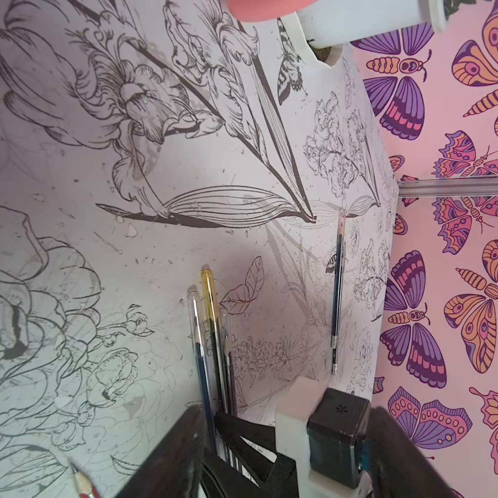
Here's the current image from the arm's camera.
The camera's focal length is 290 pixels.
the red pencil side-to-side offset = left 11 centimetres
